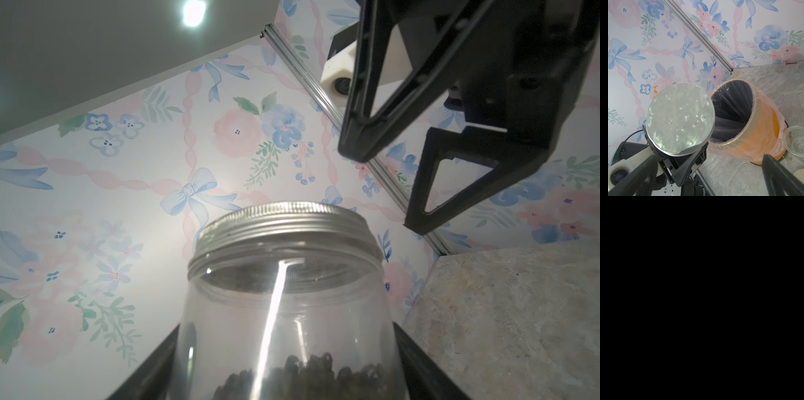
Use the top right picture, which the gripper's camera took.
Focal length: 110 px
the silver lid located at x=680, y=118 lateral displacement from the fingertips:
left 4 cm
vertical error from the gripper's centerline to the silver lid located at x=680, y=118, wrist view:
up 1 cm
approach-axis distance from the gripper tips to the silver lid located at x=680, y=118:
4 cm
